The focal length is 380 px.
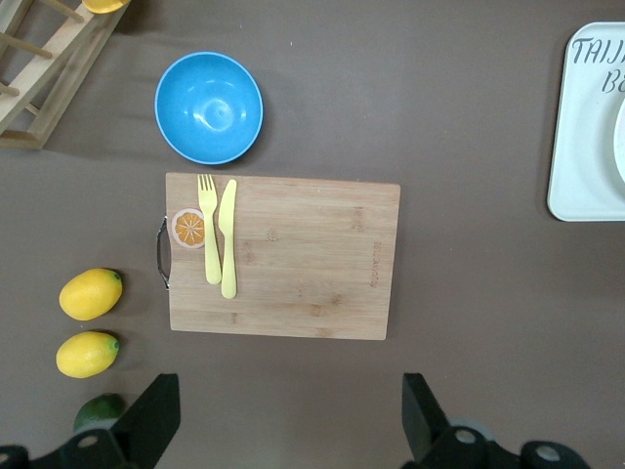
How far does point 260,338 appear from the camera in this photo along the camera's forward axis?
0.591m

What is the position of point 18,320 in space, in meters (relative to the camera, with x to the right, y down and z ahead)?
(-0.461, 0.127, 0.581)

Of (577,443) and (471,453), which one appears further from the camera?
(577,443)

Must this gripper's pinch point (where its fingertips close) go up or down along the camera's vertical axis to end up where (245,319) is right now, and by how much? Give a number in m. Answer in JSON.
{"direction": "down", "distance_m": 0.059}

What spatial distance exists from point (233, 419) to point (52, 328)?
32.0 centimetres

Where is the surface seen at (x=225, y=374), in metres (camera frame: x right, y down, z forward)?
(-0.145, 0.217, 0.604)

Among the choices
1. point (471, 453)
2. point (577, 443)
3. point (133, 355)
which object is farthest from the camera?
point (577, 443)

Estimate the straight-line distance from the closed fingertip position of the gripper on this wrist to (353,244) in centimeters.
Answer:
39.4

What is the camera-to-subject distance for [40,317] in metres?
0.580

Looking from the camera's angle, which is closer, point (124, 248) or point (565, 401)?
point (124, 248)

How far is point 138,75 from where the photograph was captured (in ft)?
1.675

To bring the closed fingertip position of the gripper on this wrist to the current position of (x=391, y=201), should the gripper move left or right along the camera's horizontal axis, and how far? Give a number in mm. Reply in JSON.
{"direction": "right", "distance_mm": 117}

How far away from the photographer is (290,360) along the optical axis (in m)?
0.600

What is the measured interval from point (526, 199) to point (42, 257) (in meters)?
0.724

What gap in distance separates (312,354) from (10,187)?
0.507 m

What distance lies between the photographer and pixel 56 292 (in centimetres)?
57.2

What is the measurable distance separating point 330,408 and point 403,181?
1.258ft

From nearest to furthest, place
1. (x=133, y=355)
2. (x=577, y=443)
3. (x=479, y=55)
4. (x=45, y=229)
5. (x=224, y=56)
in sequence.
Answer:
1. (x=224, y=56)
2. (x=479, y=55)
3. (x=45, y=229)
4. (x=133, y=355)
5. (x=577, y=443)

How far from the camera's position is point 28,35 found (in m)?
0.495

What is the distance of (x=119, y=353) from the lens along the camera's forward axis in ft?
1.950

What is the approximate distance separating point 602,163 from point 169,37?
2.073 ft

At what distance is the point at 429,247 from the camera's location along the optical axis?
1.856ft

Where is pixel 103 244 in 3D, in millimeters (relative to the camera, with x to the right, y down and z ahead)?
(-315, 9, 558)

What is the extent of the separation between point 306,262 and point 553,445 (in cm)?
46.4

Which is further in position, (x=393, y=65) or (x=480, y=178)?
(x=480, y=178)

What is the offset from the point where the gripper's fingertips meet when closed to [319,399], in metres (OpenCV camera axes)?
(0.017, 0.199, 0.451)

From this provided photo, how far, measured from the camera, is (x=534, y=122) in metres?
0.531
